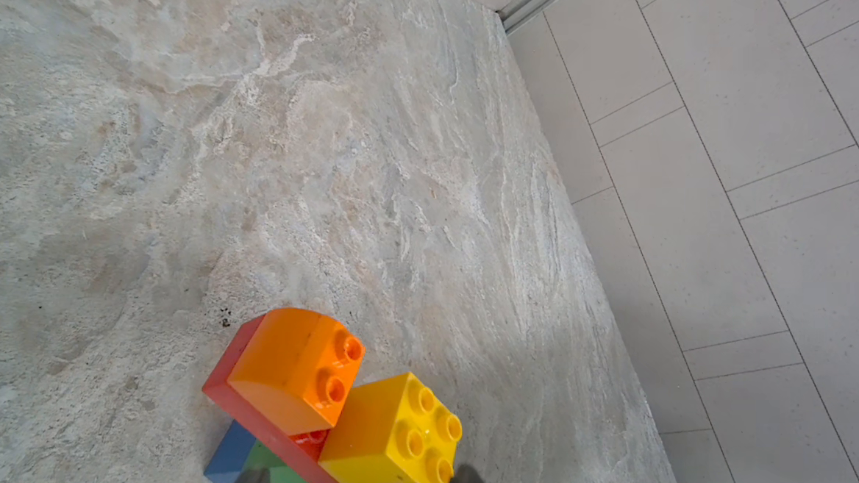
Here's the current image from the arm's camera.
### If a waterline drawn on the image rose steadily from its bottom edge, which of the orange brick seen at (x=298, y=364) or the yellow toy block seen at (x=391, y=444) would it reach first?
the yellow toy block

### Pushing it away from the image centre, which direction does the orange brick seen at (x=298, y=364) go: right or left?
left

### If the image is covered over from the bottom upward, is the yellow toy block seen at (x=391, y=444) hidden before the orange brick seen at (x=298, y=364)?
yes

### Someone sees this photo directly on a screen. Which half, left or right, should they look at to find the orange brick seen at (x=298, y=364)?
left

